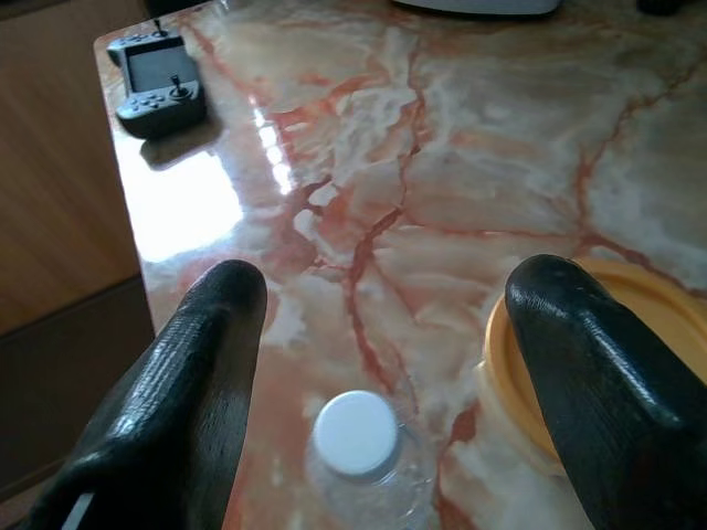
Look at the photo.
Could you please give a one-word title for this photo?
Tabletop
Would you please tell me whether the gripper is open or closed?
It is open.
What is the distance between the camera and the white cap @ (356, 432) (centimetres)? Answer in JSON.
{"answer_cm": 15.1}
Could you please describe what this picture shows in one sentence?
Two black gripper fingers reach over a glossy, marble-patterned tabletop holding a clear bottle with a white cap, a container with an orange-yellow lid, and a dark handheld controller with small joysticks.
